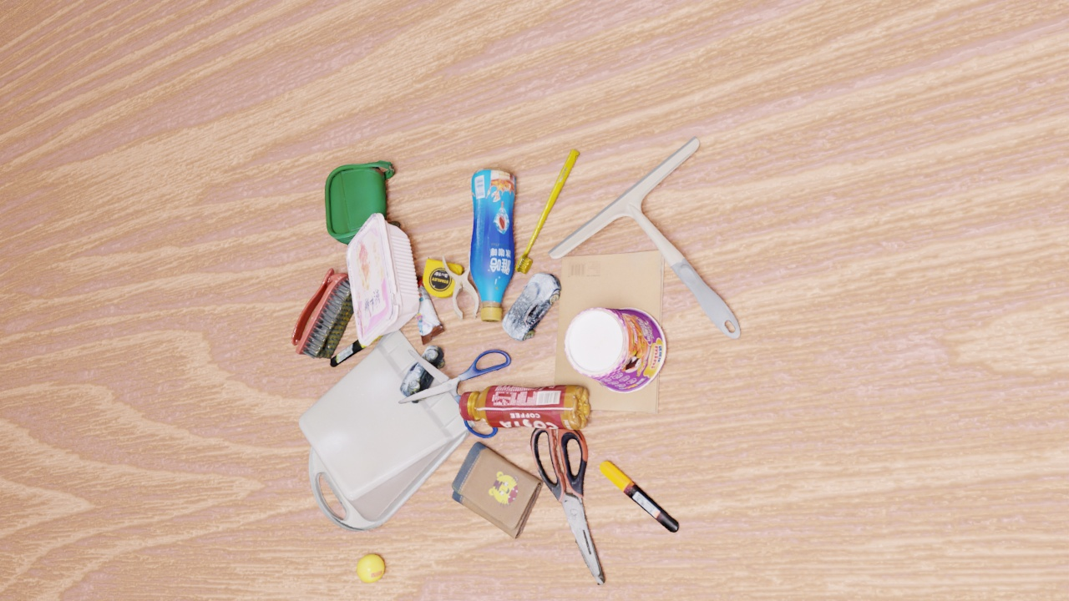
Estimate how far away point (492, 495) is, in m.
1.030
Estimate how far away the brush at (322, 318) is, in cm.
123.4
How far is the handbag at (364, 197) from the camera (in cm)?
123.5
